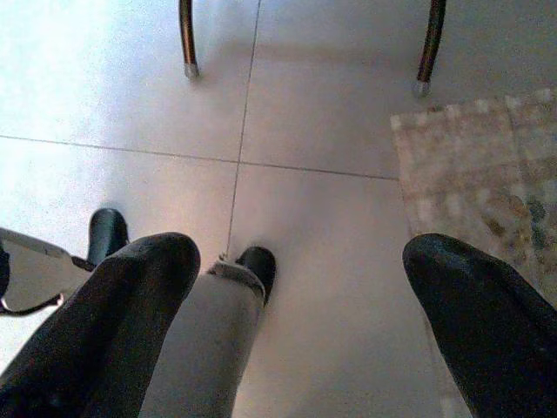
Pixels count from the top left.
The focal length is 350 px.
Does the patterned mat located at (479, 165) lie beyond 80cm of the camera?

Nope.

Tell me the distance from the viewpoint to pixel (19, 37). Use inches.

About 26.6in.

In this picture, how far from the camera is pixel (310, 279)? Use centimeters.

About 61.8cm.

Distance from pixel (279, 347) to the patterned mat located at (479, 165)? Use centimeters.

About 47.3cm.

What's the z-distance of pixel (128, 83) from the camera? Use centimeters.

About 64.5cm.

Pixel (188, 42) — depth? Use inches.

About 23.2in.

